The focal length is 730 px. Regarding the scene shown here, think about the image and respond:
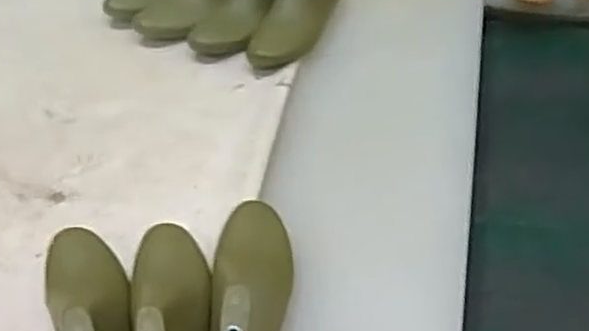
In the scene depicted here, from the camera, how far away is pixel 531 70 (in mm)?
1018

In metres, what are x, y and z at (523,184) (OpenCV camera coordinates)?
(0.271, 0.024, 0.872)

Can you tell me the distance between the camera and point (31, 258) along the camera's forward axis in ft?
2.51

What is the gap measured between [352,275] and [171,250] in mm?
181

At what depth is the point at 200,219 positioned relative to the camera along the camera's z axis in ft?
2.58

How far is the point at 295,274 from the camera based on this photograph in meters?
0.72

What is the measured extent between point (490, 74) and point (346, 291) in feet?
1.48

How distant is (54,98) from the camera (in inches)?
37.97

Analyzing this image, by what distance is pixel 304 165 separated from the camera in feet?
2.66

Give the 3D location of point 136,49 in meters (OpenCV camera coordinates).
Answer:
(-0.219, -0.158, 1.035)

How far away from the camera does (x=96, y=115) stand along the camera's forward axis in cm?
93.5

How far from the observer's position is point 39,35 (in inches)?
42.18

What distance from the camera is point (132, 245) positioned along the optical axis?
74.6 centimetres

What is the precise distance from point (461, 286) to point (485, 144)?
26.7 cm

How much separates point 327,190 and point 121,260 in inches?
8.83

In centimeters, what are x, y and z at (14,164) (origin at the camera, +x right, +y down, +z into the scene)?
(-33.3, 0.0, 87.1)

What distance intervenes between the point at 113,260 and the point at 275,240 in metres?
0.16

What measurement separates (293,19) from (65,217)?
1.325 feet
